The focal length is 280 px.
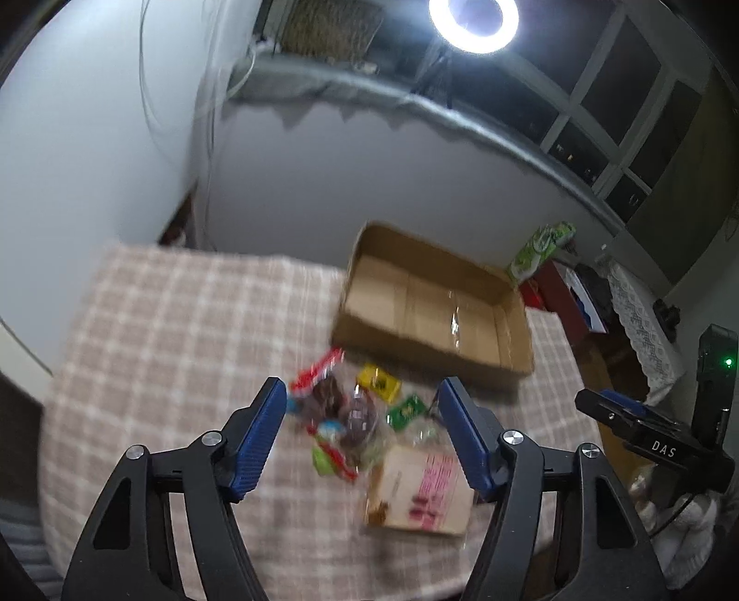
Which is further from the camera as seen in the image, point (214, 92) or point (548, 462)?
point (214, 92)

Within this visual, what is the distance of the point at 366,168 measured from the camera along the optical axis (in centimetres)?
67.8

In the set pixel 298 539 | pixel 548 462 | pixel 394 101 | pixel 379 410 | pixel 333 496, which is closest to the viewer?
pixel 548 462

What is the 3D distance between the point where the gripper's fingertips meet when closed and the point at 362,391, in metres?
0.159

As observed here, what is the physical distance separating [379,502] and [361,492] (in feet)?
0.129

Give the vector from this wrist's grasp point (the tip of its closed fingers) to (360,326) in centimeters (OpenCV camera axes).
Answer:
(-0.3, -1.6, 14.7)

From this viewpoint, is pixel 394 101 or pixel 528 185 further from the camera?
pixel 528 185

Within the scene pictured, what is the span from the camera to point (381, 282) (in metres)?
0.393

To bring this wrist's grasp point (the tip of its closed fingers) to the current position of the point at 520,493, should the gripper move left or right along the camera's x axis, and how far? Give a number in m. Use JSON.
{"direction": "right", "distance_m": 0.039}

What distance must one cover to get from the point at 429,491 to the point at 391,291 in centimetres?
25.8

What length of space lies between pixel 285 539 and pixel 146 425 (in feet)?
0.541

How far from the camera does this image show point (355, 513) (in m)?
0.211

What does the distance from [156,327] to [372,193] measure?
646 millimetres

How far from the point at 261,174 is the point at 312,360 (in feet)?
1.914

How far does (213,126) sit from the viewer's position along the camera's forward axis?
20.45 inches

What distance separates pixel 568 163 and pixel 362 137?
166.9 cm

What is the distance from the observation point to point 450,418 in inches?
4.00

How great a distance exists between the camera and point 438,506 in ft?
0.670

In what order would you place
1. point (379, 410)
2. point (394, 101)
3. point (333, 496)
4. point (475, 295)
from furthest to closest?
point (394, 101) > point (475, 295) > point (379, 410) > point (333, 496)

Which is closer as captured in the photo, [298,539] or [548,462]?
[548,462]

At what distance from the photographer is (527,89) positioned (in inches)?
40.02

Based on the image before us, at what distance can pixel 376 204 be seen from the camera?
30.45 inches

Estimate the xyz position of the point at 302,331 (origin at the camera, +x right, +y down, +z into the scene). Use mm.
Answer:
(-70, 27, 316)

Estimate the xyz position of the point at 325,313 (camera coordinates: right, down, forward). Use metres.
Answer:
(-0.046, 0.007, 0.341)

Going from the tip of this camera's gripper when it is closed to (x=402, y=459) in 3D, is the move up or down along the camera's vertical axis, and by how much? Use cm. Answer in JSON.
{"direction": "down", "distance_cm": 9.8}

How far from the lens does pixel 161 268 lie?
293mm

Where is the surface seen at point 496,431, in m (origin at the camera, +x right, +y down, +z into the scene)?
(0.043, 0.041, 0.080)
